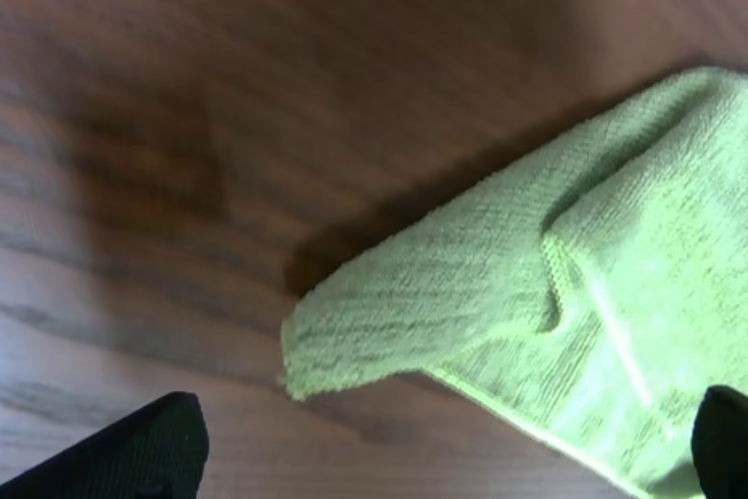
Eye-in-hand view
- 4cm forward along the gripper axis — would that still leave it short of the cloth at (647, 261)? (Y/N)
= Y
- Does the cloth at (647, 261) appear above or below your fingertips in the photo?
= above
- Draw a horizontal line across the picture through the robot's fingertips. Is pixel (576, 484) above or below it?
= below
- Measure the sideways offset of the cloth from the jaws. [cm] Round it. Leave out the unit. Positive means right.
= 7
